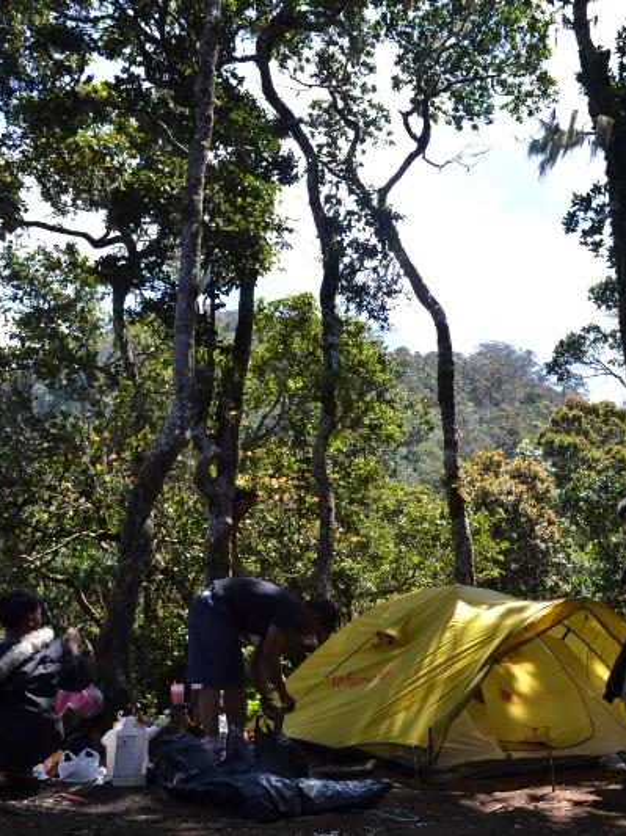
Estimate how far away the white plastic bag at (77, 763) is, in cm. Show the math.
Edge pixels: (57, 769), (103, 769)
Actual size ≈ 29.4 cm
Apparent size = 103 - 57 = 46 px
Focal length ≈ 950 px
Depth = focal length · actual size / apparent size = 950 · 29.4 / 46 = 607.2 cm
